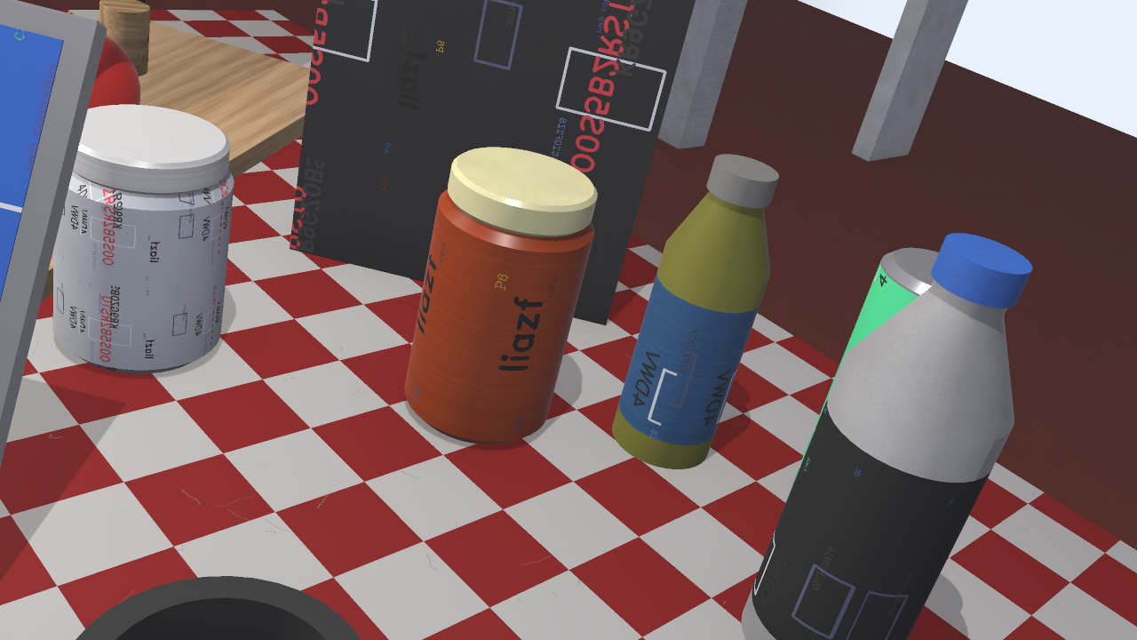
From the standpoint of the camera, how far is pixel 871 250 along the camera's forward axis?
2671mm

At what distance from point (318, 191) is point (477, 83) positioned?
0.12 m

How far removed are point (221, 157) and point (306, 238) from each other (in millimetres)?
163

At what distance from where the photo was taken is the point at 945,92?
4.36 m

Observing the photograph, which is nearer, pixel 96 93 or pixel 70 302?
pixel 70 302

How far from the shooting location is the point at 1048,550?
56.2cm

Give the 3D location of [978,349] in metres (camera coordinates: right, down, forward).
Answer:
(0.139, 0.010, 0.376)

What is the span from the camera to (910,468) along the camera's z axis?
38.4 cm

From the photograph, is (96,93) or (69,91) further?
(96,93)

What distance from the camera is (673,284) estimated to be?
20.13 inches

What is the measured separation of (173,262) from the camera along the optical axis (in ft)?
1.62

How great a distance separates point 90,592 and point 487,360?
0.19 m

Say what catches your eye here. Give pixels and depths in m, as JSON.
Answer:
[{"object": "cylinder", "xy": [128, 28], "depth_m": 0.782}, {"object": "bottle", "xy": [895, 459], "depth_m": 0.385}]

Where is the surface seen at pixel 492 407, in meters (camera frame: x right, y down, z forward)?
(-0.035, 0.041, 0.515)

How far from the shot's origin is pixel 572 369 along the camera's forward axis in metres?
0.61

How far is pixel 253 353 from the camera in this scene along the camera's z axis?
55.6cm

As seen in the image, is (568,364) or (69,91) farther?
(568,364)

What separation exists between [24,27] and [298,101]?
18.93 inches
